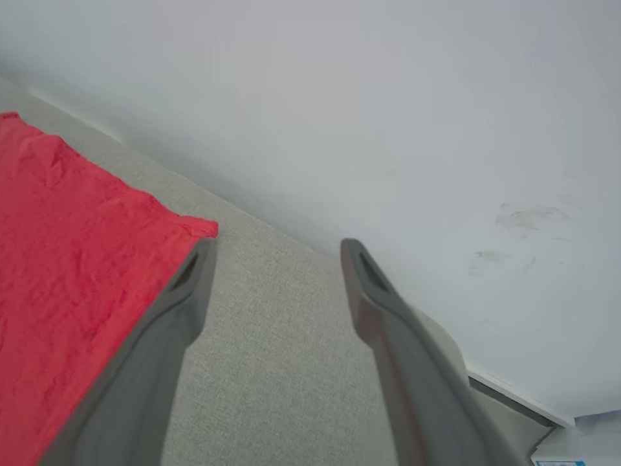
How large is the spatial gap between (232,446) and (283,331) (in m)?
0.114

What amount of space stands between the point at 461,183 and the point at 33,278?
0.529 meters

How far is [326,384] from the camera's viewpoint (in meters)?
0.325

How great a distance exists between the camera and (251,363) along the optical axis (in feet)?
0.989

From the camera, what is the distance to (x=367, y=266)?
96 mm

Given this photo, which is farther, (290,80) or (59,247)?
(290,80)

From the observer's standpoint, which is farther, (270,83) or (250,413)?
(270,83)

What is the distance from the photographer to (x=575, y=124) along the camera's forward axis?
0.387 meters

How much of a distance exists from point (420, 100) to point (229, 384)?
400 millimetres

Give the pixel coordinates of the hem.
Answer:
(186,227)

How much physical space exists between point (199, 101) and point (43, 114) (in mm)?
226

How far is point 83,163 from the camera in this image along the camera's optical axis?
35.4 cm

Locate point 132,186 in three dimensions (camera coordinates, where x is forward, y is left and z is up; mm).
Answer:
(366, 219, 58)

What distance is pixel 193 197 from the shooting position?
0.398 m

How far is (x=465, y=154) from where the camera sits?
447mm

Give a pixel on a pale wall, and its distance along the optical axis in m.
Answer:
(444, 129), 0.433 m

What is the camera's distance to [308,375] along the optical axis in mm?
321

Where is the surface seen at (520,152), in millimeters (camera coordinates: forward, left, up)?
(426, -267, 103)

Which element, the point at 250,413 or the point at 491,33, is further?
the point at 491,33
